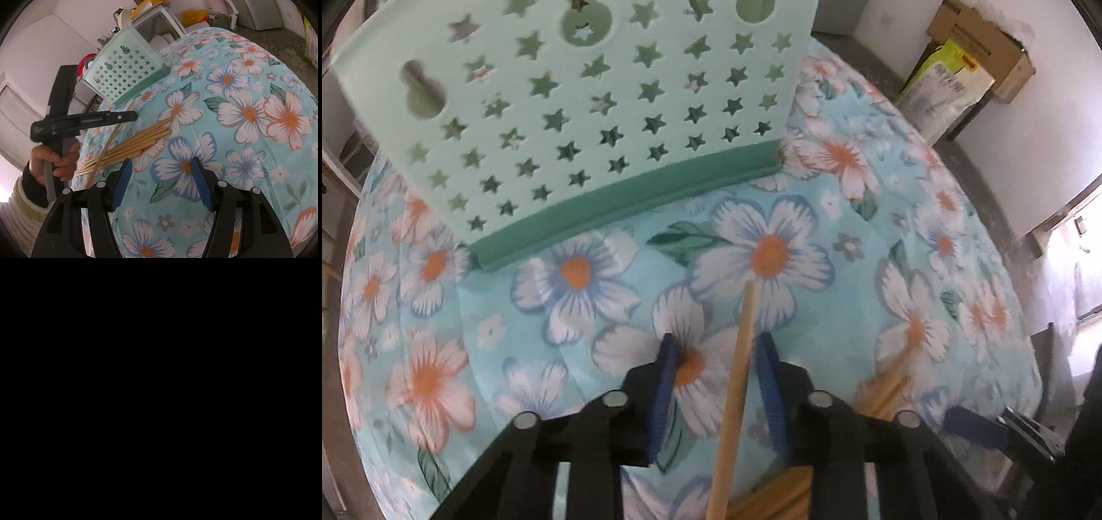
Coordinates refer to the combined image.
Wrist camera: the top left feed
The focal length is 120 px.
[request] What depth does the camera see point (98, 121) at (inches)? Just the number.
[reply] 5.2
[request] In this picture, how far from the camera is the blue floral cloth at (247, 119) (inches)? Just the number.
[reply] 3.9
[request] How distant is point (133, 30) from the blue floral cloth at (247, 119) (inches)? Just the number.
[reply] 9.9
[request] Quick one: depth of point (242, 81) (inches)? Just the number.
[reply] 4.8
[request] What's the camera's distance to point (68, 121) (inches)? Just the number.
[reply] 4.3
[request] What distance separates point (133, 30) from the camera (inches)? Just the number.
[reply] 7.1
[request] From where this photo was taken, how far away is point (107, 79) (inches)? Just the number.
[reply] 9.9
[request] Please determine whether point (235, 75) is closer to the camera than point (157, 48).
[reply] Yes
